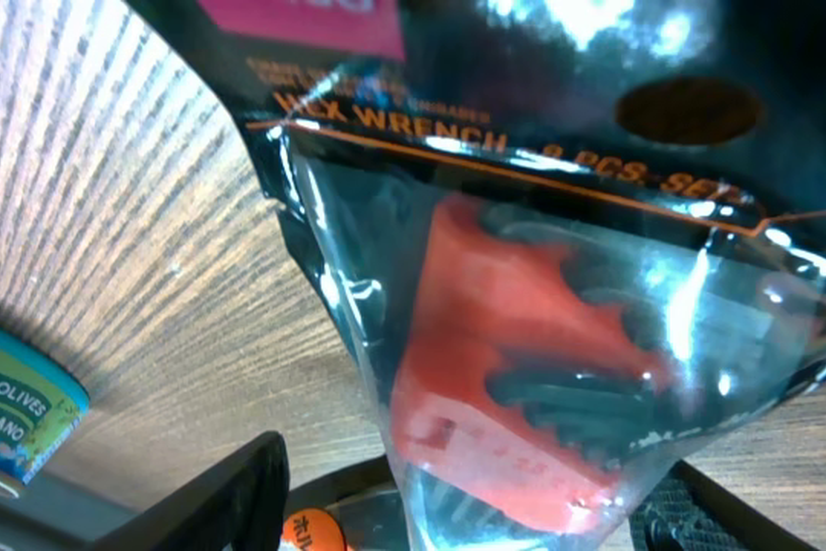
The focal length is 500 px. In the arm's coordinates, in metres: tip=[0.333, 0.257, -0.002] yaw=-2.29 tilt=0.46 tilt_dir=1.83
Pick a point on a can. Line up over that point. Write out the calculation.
Can: at (28, 395)
Where the gripper would land: (470, 405)
Gap right in the image ≈ -0.138 m
Gap up in the image ≈ -0.043 m (measured parallel to the ground, though from here the point appears above the landing spot)
Image right, in the arm's axes = (cos(yaw), sin(yaw)) = (cos(-2.29), sin(-2.29)) = (-0.659, -0.752)
Image up, in the arm's axes = (-sin(yaw), cos(yaw)) = (0.752, -0.659)
Move = gap right · image right + gap up · image up = -0.138 · (-0.659, -0.752) + (-0.043) · (0.752, -0.659) = (0.059, 0.132) m
Goal = tip + move = (0.333, 0.257) + (0.059, 0.132) = (0.392, 0.389) m
Length of the move = √(0.059² + 0.132²) = 0.145 m
Lined up before the move (within 0.02 m)? 0.145 ≥ 0.02, so no
